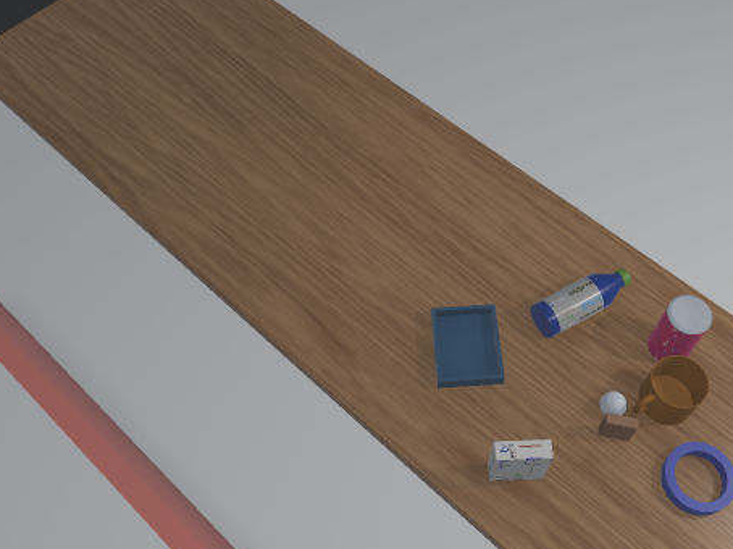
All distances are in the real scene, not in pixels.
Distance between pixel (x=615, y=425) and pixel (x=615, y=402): 1.8 in
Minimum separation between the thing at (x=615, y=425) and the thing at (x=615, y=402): 0.4 in
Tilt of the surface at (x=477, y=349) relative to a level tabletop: 0°
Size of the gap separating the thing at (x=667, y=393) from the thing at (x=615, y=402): 0.4 in
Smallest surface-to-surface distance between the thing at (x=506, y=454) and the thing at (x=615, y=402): 4.8 in
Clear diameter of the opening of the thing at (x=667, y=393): 3.2 in
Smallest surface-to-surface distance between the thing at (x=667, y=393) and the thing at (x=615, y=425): 0.8 in
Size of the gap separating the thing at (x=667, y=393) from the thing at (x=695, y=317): 0.6 in
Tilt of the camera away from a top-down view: 30°
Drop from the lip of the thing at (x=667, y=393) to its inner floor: 2.9 in
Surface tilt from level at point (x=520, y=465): 89°
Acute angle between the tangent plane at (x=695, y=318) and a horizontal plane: 0°
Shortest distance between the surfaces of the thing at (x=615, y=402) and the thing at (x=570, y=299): 4.7 in
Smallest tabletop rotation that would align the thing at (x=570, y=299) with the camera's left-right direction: 28°
